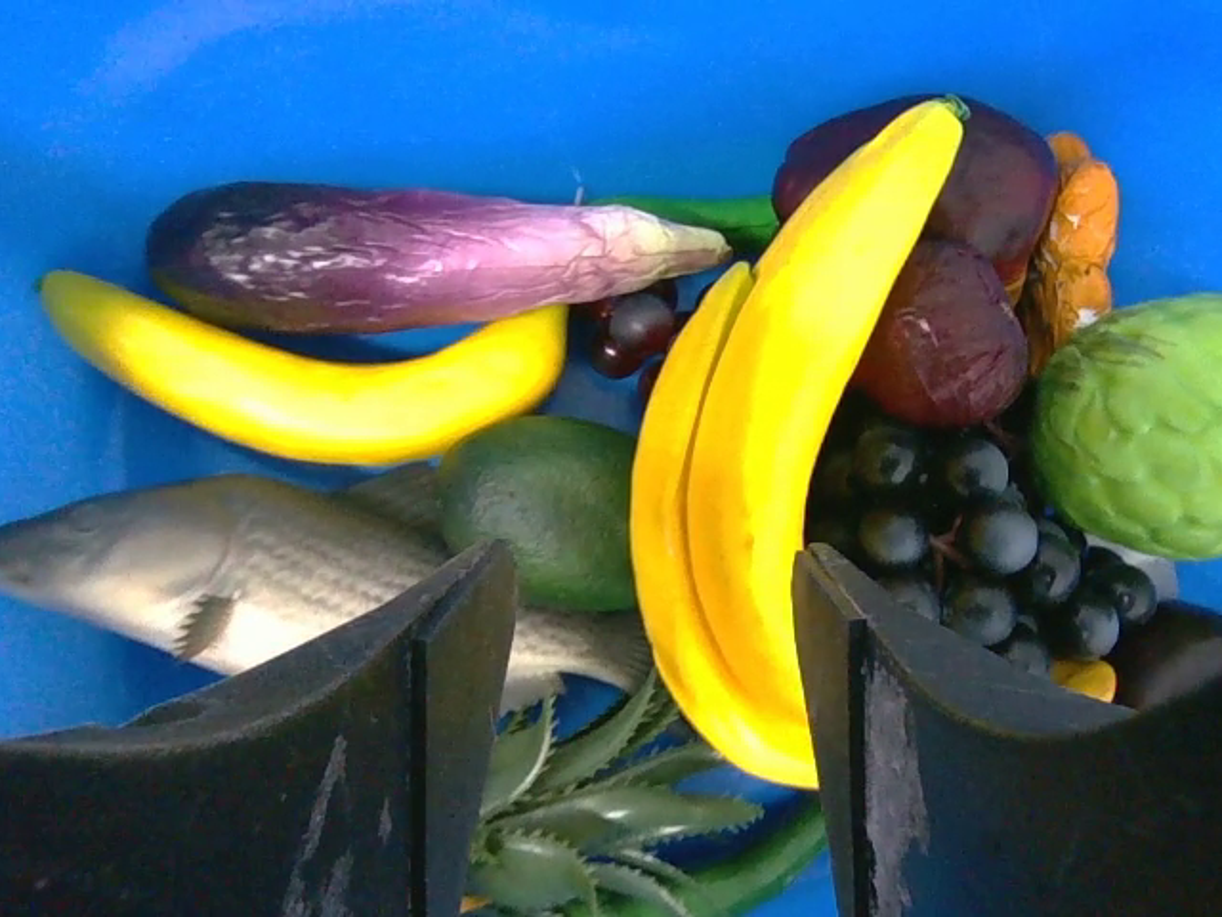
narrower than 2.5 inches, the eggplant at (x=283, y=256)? Yes
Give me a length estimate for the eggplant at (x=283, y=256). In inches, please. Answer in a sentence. The real-world length of the eggplant at (x=283, y=256) comes to approximately 6.2 inches.
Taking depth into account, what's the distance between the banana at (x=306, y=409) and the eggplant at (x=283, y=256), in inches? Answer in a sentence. The distance separating the banana at (x=306, y=409) and the eggplant at (x=283, y=256) is roughly 1.7 inches.
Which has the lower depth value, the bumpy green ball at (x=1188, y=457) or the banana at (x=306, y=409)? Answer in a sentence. From the camera's viewpoint, the closer of the bumpy green ball at (x=1188, y=457) and the banana at (x=306, y=409) is the bumpy green ball.
